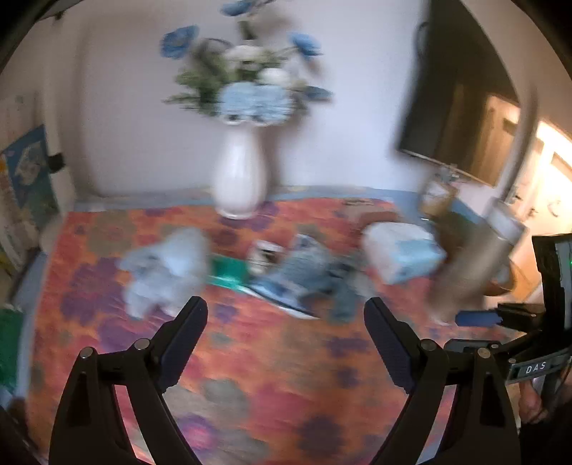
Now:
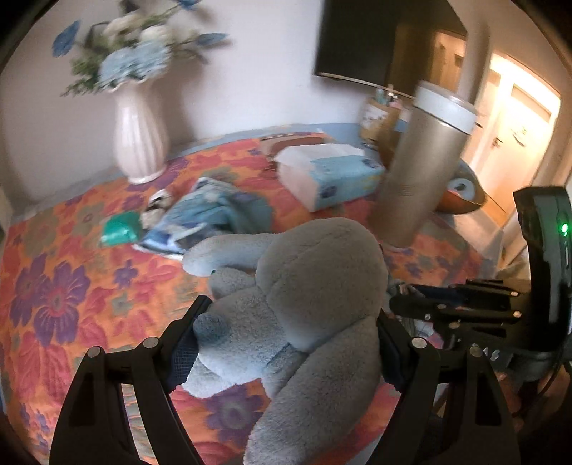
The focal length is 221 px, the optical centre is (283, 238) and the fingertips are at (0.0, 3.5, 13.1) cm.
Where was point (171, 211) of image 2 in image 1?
[285, 266]
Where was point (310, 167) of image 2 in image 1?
[394, 248]
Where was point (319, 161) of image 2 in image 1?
[401, 243]
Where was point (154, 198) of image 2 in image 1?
[265, 248]
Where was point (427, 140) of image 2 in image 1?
[486, 249]
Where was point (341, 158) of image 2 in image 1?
[415, 241]
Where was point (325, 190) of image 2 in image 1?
[401, 270]
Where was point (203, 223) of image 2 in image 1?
[313, 285]
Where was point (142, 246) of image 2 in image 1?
[253, 291]
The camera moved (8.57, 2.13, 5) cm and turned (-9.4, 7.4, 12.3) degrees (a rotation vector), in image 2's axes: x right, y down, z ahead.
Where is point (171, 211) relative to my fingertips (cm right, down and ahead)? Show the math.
Same point in image 1: (285, 266)
Lens distortion: too large to triangulate
Depth: about 20.8 cm
Right of the camera: about -11.7 cm
Down from the camera: about -2.9 cm
Offset = (right, down, depth) - fingertips = (-11.7, -2.9, 20.8) - (0.0, 3.5, 13.1) = (-11.7, -6.4, 7.7) cm
Would the fingertips close on that exact spot? no
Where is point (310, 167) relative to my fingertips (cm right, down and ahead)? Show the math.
Same point in image 1: (394, 248)
Lens distortion: too large to triangulate
Depth: about 25.2 cm
Right of the camera: about 3.3 cm
Down from the camera: about -8.6 cm
Offset = (right, down, depth) - fingertips = (3.3, -8.6, 25.2) - (0.0, 3.5, 13.1) = (3.3, -12.1, 12.1) cm
Would the fingertips close on that exact spot? no
